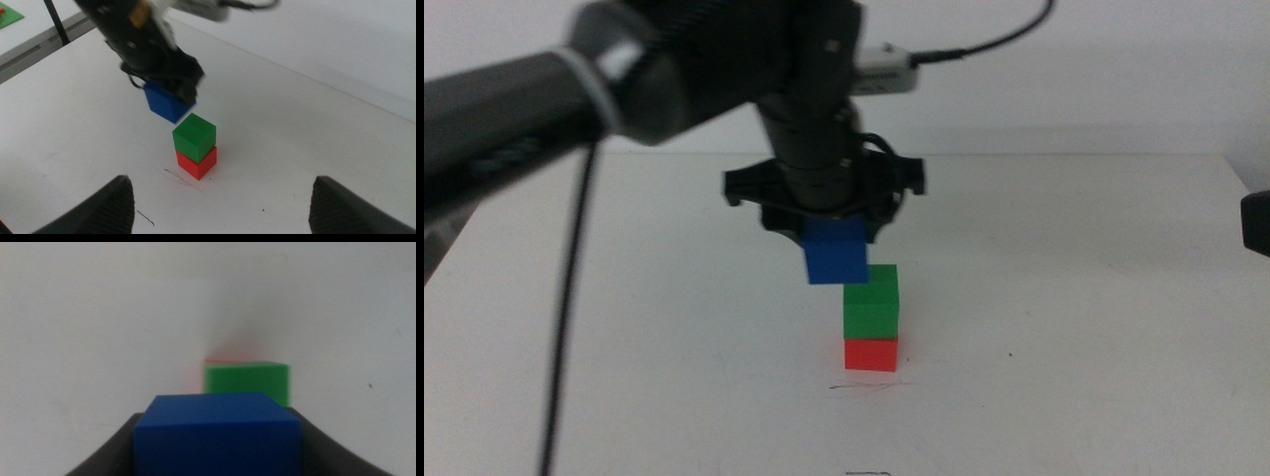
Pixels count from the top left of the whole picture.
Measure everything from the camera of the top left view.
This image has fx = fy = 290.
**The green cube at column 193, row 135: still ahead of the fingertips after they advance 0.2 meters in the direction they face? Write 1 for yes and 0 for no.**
1

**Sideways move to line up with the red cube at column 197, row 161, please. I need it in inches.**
0.9 inches to the left

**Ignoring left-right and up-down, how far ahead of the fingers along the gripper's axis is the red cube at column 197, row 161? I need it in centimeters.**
approx. 31.8 centimeters

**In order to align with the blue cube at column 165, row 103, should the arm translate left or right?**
left

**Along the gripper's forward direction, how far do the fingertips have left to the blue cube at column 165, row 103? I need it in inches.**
approx. 9.8 inches

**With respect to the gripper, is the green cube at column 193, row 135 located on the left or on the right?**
left

